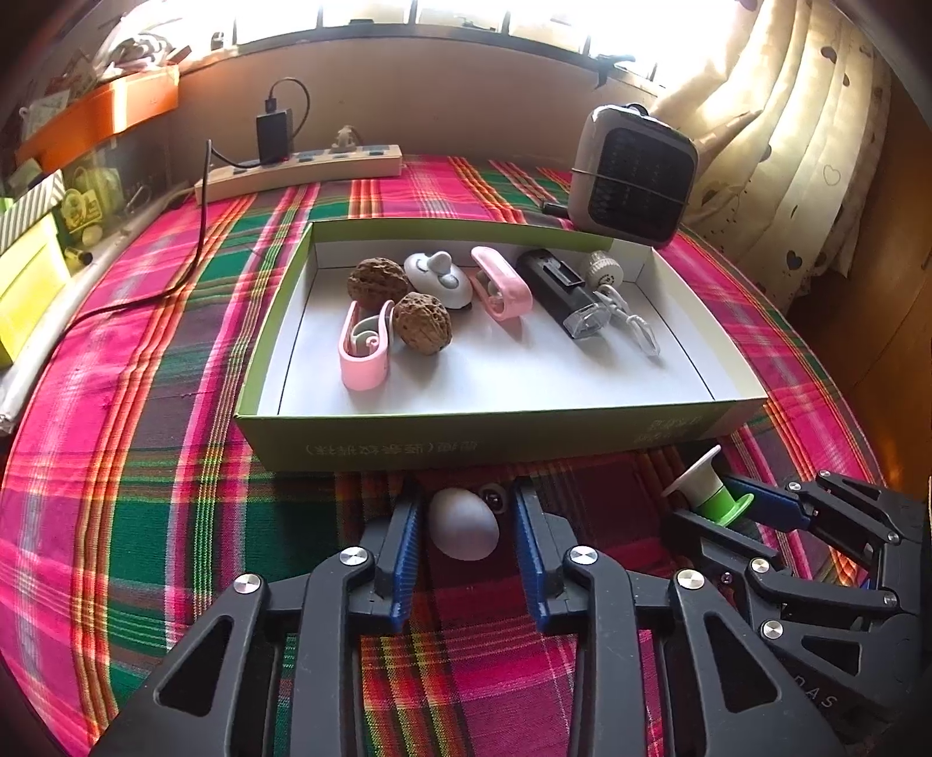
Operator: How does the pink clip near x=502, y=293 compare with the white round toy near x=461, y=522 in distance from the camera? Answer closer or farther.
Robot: farther
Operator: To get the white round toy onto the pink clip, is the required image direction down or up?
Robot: up
